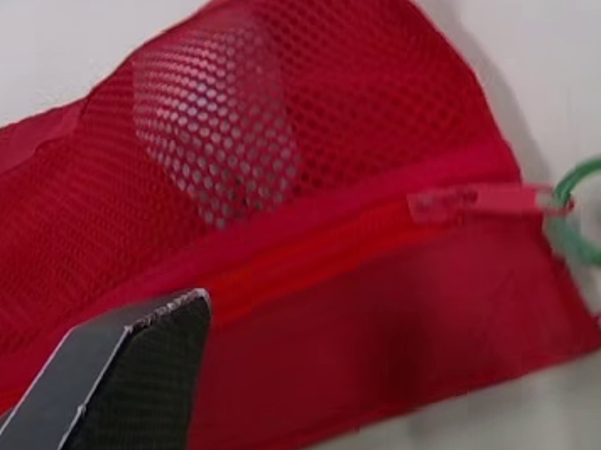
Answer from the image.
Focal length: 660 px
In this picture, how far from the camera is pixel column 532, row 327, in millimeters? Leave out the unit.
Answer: 126
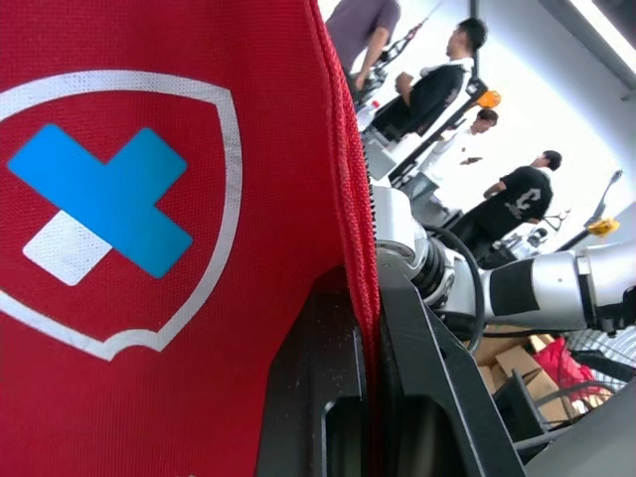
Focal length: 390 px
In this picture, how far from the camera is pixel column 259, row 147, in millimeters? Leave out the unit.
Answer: 101
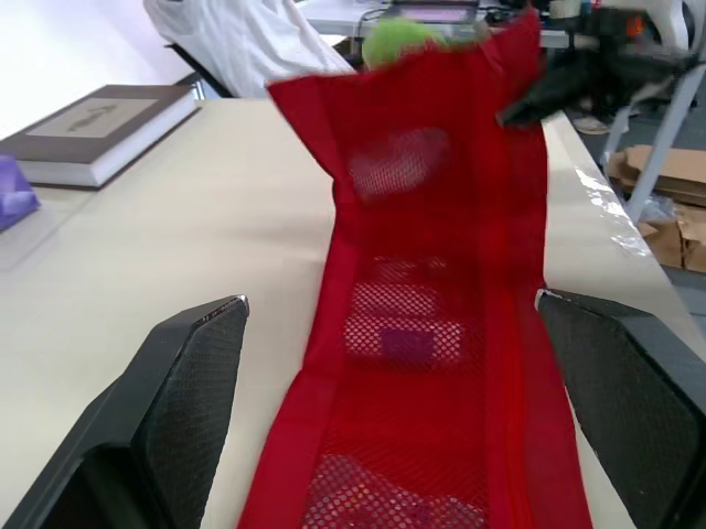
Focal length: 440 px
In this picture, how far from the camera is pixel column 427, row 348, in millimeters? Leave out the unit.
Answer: 289
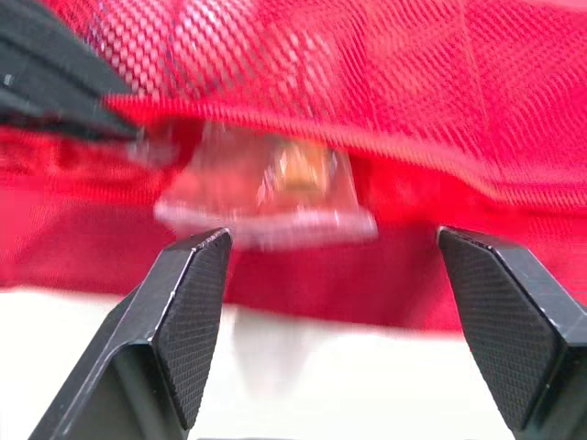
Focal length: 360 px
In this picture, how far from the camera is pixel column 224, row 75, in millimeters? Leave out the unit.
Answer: 97
